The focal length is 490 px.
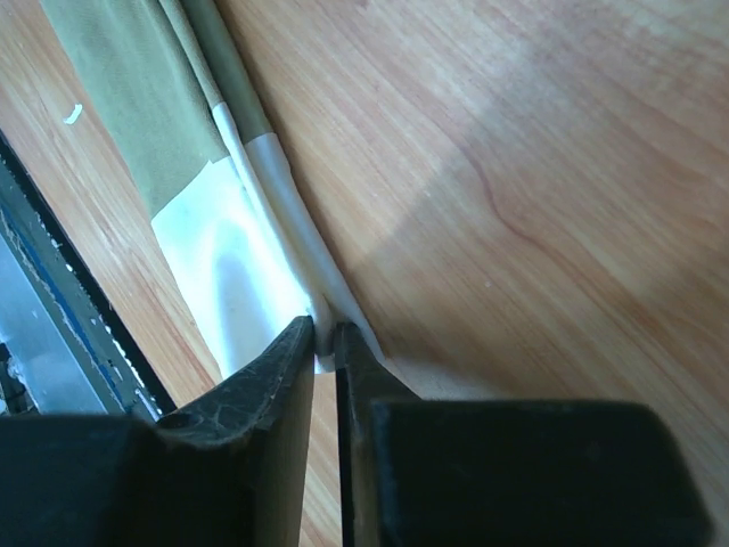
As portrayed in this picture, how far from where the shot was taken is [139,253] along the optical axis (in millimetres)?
248

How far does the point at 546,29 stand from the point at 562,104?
0.043 ft

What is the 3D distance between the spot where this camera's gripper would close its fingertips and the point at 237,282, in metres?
0.038

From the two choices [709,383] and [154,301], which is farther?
[154,301]

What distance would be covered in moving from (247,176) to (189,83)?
3.5 centimetres

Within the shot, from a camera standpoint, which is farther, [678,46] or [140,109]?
[140,109]

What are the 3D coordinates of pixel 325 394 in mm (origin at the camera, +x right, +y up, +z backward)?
(-14, -44, -176)

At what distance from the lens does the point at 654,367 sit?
0.310ft

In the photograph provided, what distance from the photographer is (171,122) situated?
6.34 inches

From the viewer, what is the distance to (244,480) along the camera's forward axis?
5.9 centimetres

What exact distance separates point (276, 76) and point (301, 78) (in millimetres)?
10

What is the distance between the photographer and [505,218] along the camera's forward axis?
0.104 m

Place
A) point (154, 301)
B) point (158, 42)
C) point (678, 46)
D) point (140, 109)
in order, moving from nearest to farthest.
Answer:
point (678, 46)
point (158, 42)
point (140, 109)
point (154, 301)

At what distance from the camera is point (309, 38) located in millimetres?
122

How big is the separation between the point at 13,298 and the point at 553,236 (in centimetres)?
63.3

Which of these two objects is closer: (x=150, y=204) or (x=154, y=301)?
(x=150, y=204)

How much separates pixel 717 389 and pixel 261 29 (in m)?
0.133

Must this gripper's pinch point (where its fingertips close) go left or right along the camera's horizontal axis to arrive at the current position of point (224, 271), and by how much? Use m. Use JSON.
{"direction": "left", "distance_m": 0.036}

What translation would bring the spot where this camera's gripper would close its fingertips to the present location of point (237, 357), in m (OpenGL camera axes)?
(-0.033, -0.013, -0.024)

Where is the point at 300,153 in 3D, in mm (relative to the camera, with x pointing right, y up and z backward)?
(-19, 34, -139)

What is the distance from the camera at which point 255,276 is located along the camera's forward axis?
0.528ft

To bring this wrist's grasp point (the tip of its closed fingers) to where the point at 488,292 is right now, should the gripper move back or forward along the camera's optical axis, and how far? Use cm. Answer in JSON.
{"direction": "back", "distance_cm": 3.5}

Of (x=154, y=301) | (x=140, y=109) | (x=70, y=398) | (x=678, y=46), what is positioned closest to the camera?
(x=678, y=46)

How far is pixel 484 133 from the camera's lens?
100 mm

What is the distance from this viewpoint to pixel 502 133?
98 mm

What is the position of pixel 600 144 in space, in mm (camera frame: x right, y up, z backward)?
(41, 23, -87)

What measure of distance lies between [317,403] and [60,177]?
22.9cm
